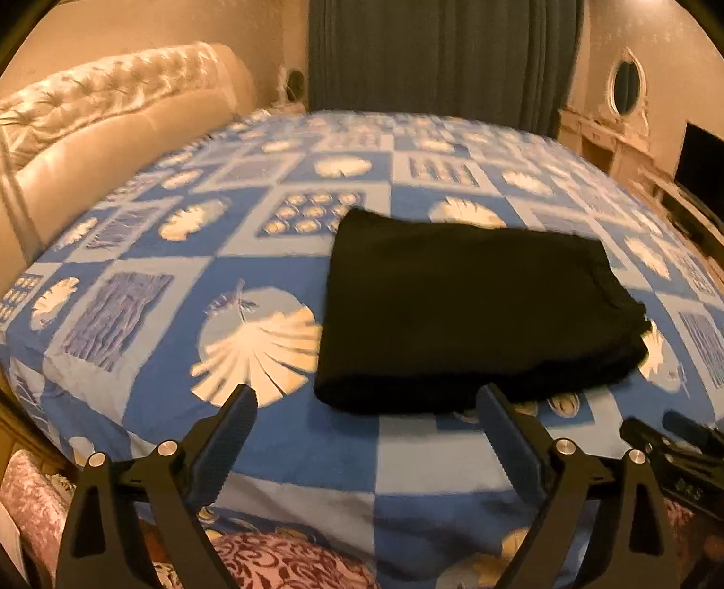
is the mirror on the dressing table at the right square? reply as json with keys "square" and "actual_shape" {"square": false, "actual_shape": "oval"}
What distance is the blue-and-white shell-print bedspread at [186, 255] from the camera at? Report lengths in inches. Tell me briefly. I'd estimate 14in.
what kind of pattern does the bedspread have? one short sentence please it has a patchwork of squares with seashell designs.
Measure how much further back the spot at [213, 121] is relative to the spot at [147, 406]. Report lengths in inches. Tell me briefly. Roughly 37in.
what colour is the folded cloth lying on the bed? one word black
